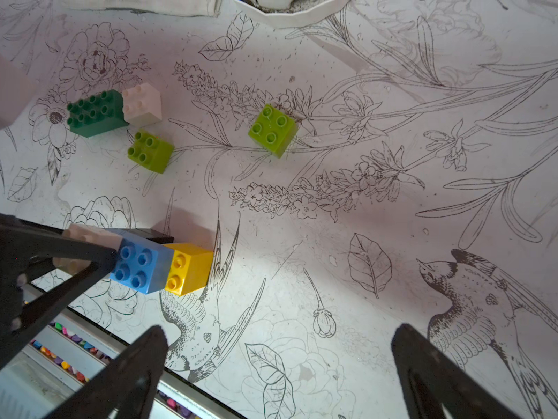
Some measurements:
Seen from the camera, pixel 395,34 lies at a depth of 20.7 cm.
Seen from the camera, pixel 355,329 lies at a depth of 19.5 cm.
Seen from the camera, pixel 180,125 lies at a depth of 25.4 cm.
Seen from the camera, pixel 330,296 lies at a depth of 20.2 cm.
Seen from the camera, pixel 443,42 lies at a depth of 19.7 cm.
